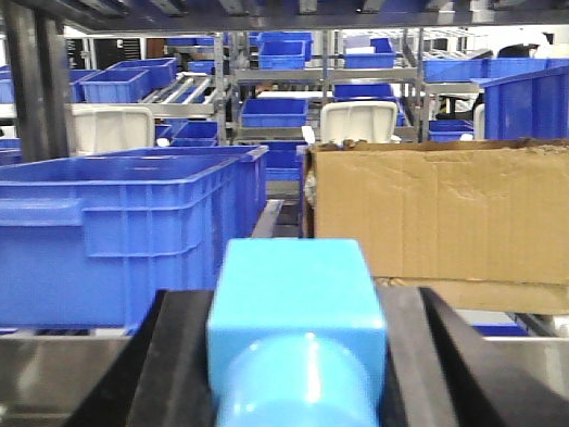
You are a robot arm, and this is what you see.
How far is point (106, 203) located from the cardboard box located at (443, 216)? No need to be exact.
About 36 cm.
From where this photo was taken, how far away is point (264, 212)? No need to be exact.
About 111 cm.
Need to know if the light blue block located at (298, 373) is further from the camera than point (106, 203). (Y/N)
N.
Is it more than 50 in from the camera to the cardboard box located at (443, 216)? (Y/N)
N.
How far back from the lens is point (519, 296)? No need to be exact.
About 60 cm.
